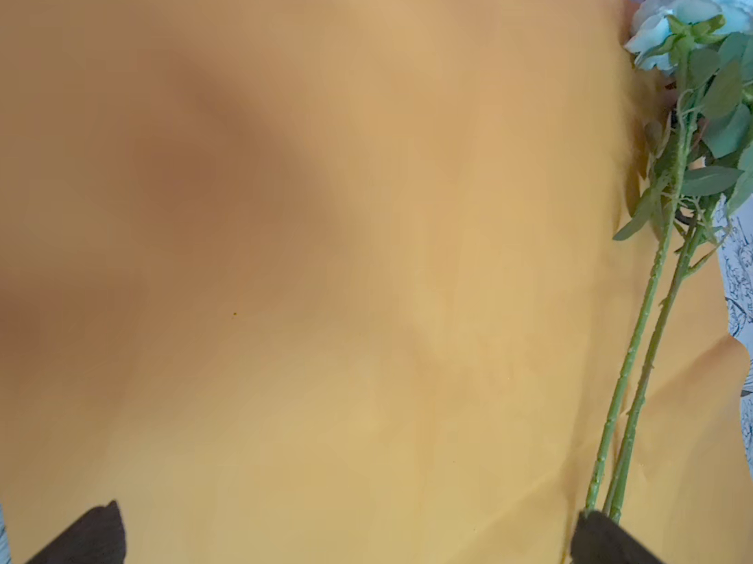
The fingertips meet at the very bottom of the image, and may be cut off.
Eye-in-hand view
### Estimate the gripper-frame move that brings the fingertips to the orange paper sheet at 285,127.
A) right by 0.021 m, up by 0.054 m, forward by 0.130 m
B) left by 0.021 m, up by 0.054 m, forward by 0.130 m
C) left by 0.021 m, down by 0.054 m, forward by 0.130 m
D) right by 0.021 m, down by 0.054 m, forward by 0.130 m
B

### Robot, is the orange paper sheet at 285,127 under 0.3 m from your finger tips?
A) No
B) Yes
B

